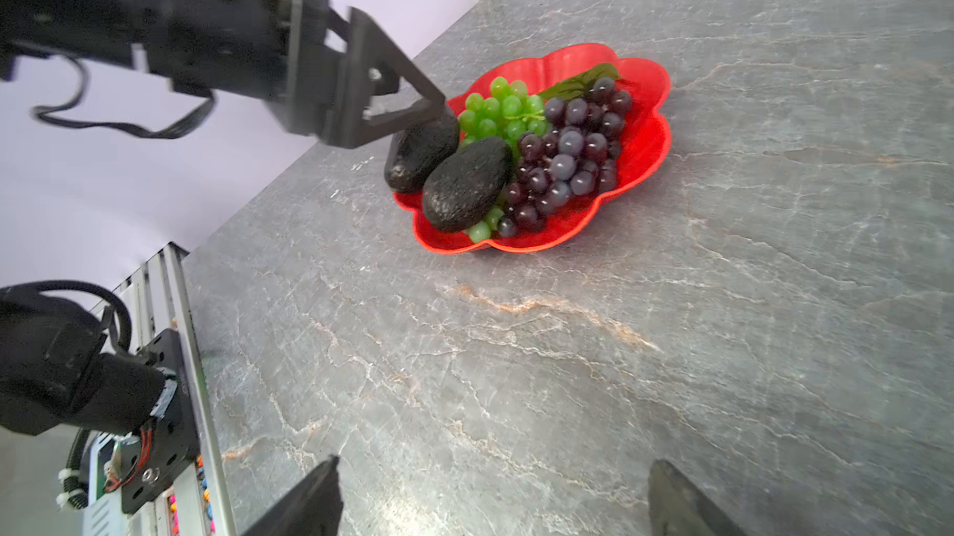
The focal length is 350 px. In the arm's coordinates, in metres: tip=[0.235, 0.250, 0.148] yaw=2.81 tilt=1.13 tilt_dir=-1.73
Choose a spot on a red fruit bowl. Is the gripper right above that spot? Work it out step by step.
Red fruit bowl: at (646, 139)
Spot straight below the gripper: (574, 520)
Gap right in the picture ≈ 0.097 m
Gap up in the picture ≈ 0.230 m
Picture right, in the arm's axes = (cos(yaw), sin(yaw)) = (cos(2.81), sin(2.81)) = (-0.946, 0.326)
Picture up, in the arm's axes = (-sin(yaw), cos(yaw)) = (-0.326, -0.946)
Move = gap right · picture right + gap up · picture up = 0.097 · (-0.946, 0.326) + 0.230 · (-0.326, -0.946) = (-0.167, -0.186) m
Target = tip + move = (0.235, 0.250) + (-0.167, -0.186) = (0.068, 0.064) m
Length of the move = √((-0.167)² + (-0.186)²) = 0.250 m
Lined up (within 0.02 m)? 0.250 ≥ 0.02, so no
